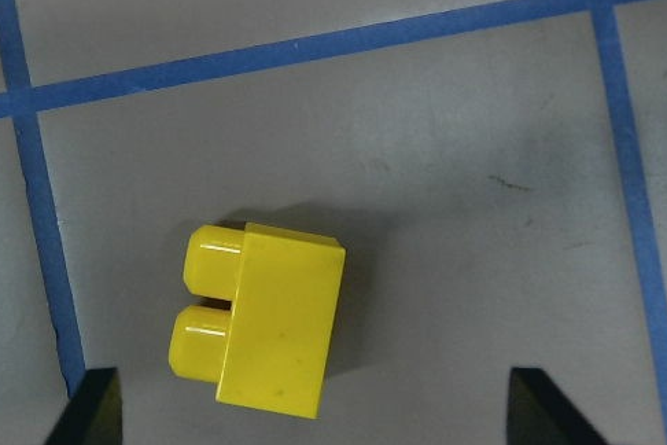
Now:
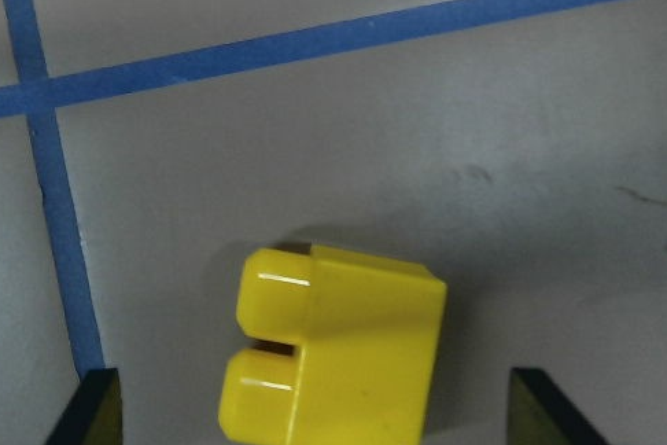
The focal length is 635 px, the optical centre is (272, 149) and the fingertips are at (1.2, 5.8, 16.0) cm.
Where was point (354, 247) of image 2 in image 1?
[281, 224]
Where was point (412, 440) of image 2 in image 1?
[319, 370]
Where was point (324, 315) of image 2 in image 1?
[251, 276]
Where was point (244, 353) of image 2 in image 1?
[189, 309]
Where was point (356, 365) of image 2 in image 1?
[276, 312]
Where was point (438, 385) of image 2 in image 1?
[340, 328]
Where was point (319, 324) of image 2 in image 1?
[247, 283]
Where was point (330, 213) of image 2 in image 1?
[261, 197]
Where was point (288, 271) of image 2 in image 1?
[225, 242]
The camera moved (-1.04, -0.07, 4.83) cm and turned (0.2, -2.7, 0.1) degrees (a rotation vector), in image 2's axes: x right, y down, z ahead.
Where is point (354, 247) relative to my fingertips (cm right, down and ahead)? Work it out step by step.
In image 1: (281, 224)
Lens distortion: small
Corrected for the turn = (281, 224) rotated by (-0.2, 2.7, -0.1) degrees = (311, 226)
Parallax in x = 311 − 354 = -43 px
Pixels from centre = 311 − 272 = 39 px
Depth = (focal length × move right − pixels from centre × move ahead) / parallax = (635 × (-1.04) − 39 × 4.83) / (-43) = (-660.4 − 188.37) / (-43) = -848.77 / (-43) = 19.7 cm
Right of the camera = (x − centre x) × depth / focal length = (354 − 272) × 19.7 / 635 = 2.5 cm
Down from the camera = (y − centre y) × depth / focal length = (247 − 149) × 19.7 / 635 = 3.0 cm
Offset = (right, down, depth) − fingertips = (2.5, 3.0, 19.7) − (1.2, 5.8, 16.0) = (1.3, -2.8, 3.7) cm
Between the fingers? no
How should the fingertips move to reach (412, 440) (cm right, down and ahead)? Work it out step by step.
In image 1: (319, 370)
Lens distortion: small
Corrected for the turn = (319, 370) rotated by (-0.2, 2.7, -0.1) degrees = (350, 373)
Parallax in y = 373 − 440 = -67 px
Pixels from centre = 373 − 149 = 224 px
Depth = (focal length × move down − pixels from centre × move ahead) / parallax = (635 × (-0.07) − 224 × 4.83) / (-67) = (-44.45 − 1081.92) / (-67) = -1126.37 / (-67) = 16.8 cm
Right of the camera = (x − centre x) × depth / focal length = (412 − 272) × 16.8 / 635 = 3.7 cm
Down from the camera = (y − centre y) × depth / focal length = (440 − 149) × 16.8 / 635 = 7.7 cm
Offset = (right, down, depth) − fingertips = (3.7, 7.7, 16.8) − (1.2, 5.8, 16.0) = (2.5, 1.9, 0.8) cm
Between the fingers? no
